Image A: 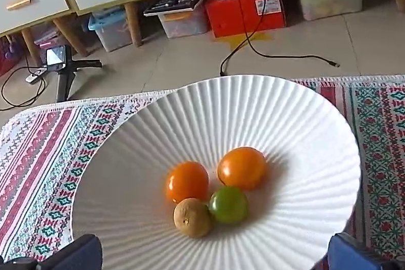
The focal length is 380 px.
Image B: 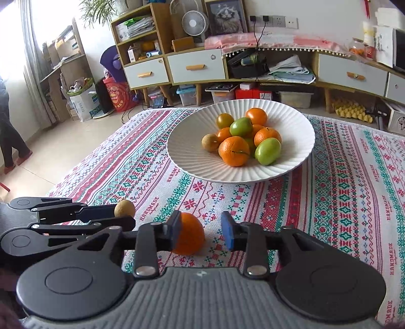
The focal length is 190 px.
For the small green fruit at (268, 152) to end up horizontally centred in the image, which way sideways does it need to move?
left

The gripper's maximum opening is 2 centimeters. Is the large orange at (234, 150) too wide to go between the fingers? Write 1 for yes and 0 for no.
1

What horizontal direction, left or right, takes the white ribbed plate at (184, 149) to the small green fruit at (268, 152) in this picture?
right

